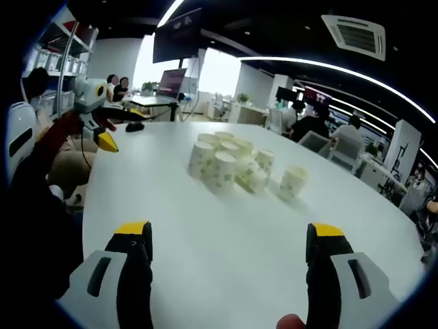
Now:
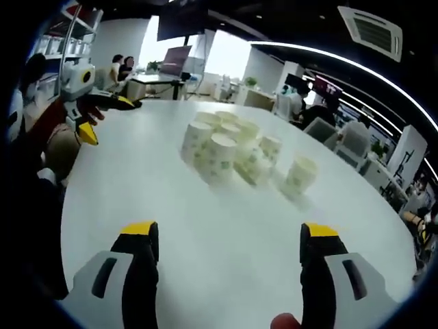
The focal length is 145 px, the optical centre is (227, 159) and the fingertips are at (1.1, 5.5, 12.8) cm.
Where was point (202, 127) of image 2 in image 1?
[206, 147]
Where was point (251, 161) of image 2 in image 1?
[248, 173]
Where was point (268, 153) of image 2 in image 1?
[264, 165]
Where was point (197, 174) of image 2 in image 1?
[203, 186]
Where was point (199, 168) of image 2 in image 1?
[205, 181]
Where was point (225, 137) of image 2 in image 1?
[226, 154]
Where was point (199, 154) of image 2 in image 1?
[204, 170]
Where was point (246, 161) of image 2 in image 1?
[244, 174]
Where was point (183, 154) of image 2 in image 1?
[190, 170]
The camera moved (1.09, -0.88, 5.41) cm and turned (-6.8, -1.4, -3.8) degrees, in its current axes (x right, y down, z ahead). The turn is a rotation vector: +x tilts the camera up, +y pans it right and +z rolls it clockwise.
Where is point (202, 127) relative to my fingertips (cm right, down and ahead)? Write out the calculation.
Match in image 1: (206, 147)
Lens distortion: small
With the camera's turn undone = (206, 147) rotated by (6.8, 1.4, 3.8) degrees = (211, 128)
Parallax in x = 211 - 202 = 9 px, too small to triangulate
Estimated depth ≈ 29.5 cm
Right of the camera = (x - centre x) · depth / focal length = (202 - 227) · 29.5 / 145 = -5.1 cm
Down from the camera = (y - centre y) · depth / focal length = (127 - 159) · 29.5 / 145 = -6.5 cm
From the fingertips = (right, down, depth) - fingertips = (-5.1, -6.5, 29.5) - (1.1, 5.5, 12.8) = (-6.2, -12.0, 16.7) cm
Is that point where the fingertips would close? no
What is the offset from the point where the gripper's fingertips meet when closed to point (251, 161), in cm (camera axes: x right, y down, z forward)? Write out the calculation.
Match in image 1: (248, 173)
Lens distortion: small
With the camera's turn undone = (248, 173) rotated by (6.8, 1.4, 3.8) degrees = (251, 157)
Parallax in y = 157 - 161 = -4 px, too small to triangulate
Estimated depth ≈ 30.6 cm
Right of the camera = (x - centre x) · depth / focal length = (251 - 227) · 30.6 / 145 = 5.1 cm
Down from the camera = (y - centre y) · depth / focal length = (161 - 159) · 30.6 / 145 = 0.4 cm
From the fingertips = (right, down, depth) - fingertips = (5.1, 0.4, 30.6) - (1.1, 5.5, 12.8) = (4.0, -5.1, 17.8) cm
Is that point where the fingertips would close? no
